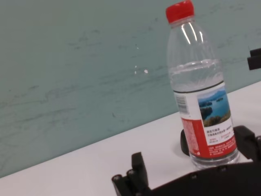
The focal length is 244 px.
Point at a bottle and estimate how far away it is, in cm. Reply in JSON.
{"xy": [202, 87], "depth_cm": 28.2}
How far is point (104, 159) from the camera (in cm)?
47.2
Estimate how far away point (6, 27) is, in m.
0.482
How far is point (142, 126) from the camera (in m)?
0.590
